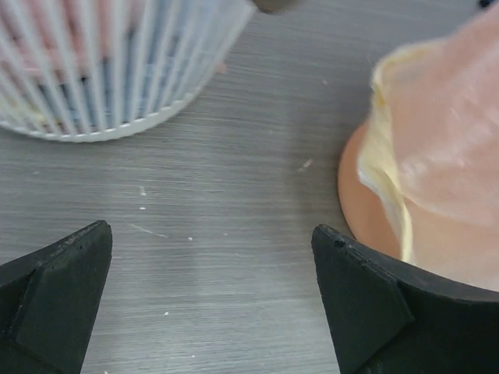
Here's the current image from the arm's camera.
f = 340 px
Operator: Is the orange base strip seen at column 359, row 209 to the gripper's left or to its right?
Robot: right
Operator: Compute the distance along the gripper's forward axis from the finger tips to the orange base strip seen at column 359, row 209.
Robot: Roughly 127 millimetres ahead of the tips.
